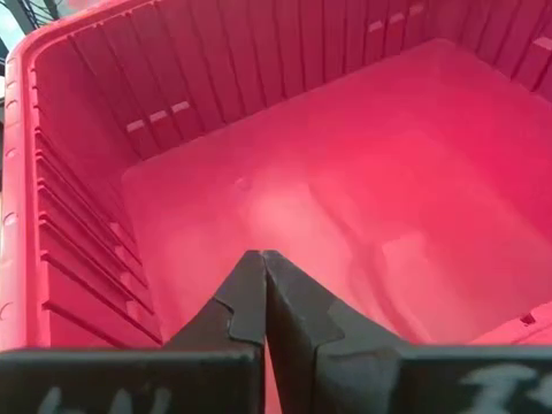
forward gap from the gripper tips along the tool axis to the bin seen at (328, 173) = 354mm
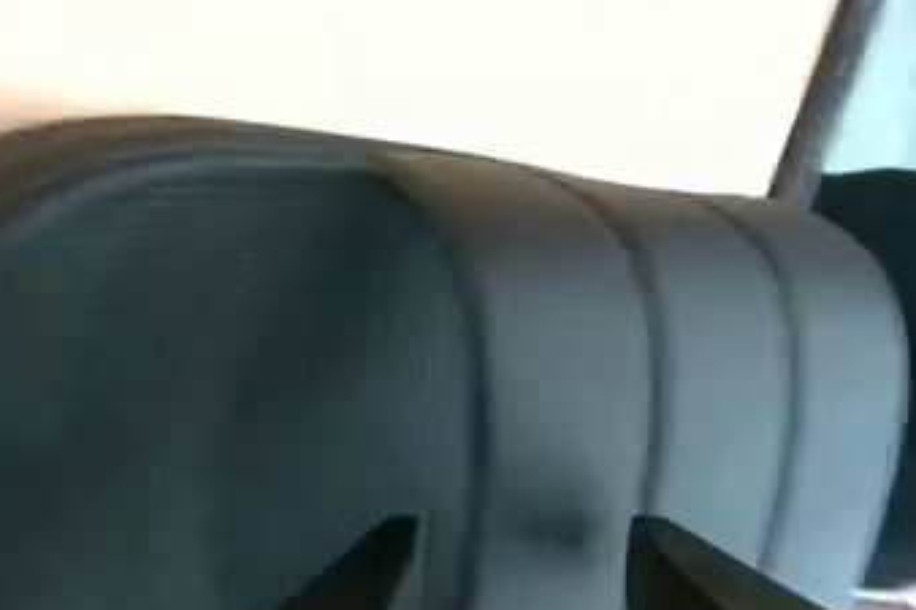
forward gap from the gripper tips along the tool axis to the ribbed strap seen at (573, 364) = 12mm
